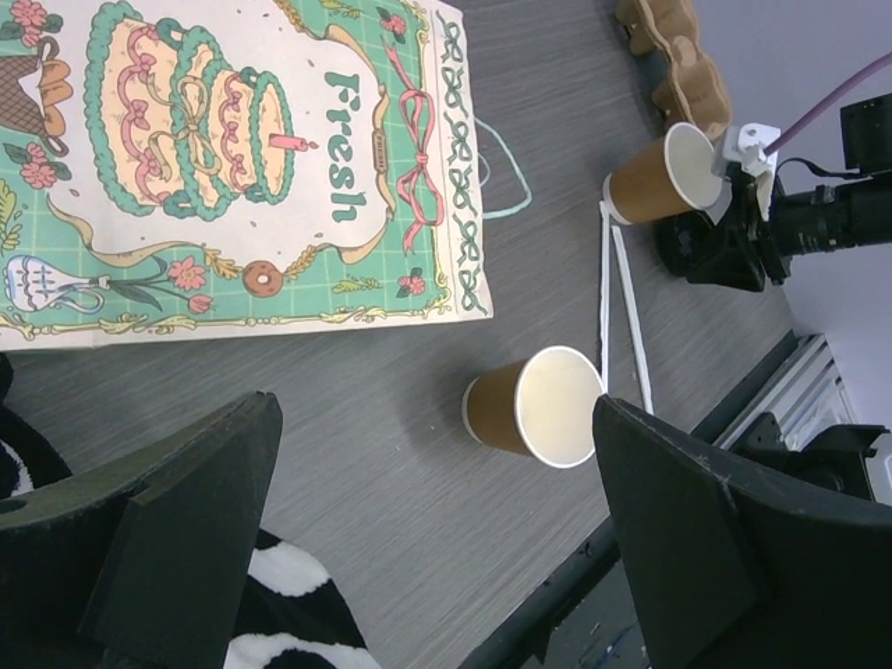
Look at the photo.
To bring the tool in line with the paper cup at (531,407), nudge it right.
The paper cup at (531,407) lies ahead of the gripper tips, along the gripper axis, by 12.9cm.
